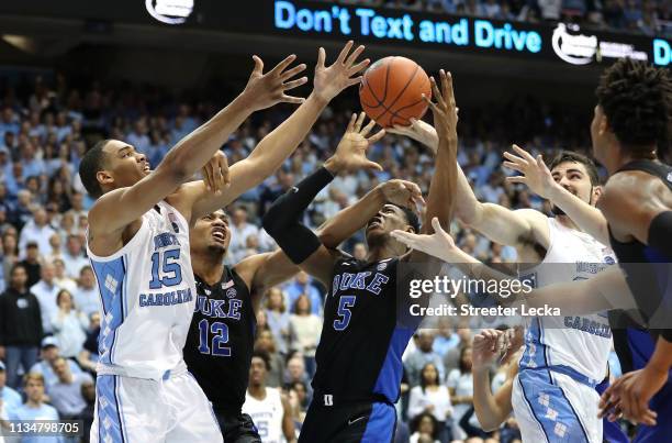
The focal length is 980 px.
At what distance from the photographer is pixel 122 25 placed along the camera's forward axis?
1627cm

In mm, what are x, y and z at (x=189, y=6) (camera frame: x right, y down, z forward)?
(-2298, -3374, 15438)

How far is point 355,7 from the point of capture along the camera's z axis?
53.5 ft

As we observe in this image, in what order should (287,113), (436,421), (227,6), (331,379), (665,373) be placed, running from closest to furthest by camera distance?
(665,373)
(331,379)
(436,421)
(227,6)
(287,113)

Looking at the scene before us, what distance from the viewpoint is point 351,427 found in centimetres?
520

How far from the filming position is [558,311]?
14.6ft

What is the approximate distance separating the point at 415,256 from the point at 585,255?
3.82 feet

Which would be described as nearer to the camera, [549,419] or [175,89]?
[549,419]

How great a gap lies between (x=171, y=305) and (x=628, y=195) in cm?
218

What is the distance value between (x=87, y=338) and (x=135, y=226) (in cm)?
666

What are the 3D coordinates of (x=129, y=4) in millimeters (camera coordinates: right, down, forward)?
(-3241, -3387, 15422)

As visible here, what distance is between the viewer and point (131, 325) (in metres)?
4.58

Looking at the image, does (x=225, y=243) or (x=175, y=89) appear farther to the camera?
(x=175, y=89)

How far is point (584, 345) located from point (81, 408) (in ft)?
20.2

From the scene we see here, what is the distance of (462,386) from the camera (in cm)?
1156

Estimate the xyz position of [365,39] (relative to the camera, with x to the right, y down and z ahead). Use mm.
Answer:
(481, -3011, 16266)

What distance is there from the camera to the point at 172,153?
4.37 meters

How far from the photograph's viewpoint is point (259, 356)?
9.65 m

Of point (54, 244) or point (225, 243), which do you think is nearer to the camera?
point (225, 243)

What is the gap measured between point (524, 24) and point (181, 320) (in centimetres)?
1409

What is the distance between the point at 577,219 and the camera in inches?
178

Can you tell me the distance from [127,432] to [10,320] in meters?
6.92

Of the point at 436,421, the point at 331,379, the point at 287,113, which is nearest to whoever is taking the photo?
the point at 331,379
